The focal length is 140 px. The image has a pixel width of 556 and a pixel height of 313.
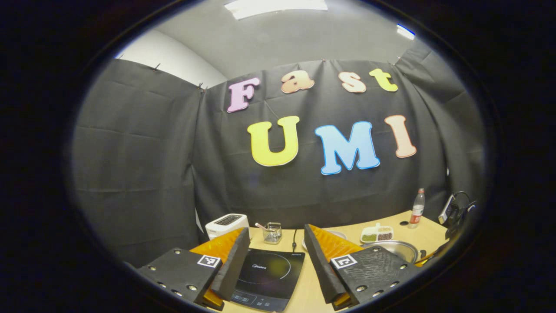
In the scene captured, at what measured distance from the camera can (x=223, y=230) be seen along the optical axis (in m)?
0.471

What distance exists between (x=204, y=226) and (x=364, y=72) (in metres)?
1.972

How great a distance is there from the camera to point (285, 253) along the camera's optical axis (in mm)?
413

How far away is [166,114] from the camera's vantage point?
77.8cm

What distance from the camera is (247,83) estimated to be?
102.4 centimetres

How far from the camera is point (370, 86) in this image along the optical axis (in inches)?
29.63

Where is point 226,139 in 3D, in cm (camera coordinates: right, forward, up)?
(-37.8, 95.2, 16.5)

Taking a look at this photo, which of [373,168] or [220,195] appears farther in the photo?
[220,195]

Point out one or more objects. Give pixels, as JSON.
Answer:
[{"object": "cooktop", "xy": [267, 278]}]

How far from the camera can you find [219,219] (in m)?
0.591

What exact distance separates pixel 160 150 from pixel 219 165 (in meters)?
0.475

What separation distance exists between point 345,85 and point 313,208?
98.8cm

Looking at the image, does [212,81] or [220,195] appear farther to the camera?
[212,81]

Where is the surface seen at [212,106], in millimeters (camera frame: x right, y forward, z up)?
(-588, 1061, 533)

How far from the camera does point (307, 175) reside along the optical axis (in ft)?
2.604

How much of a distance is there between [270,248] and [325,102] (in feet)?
3.366

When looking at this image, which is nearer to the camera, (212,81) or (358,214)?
(358,214)

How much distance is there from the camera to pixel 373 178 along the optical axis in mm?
689
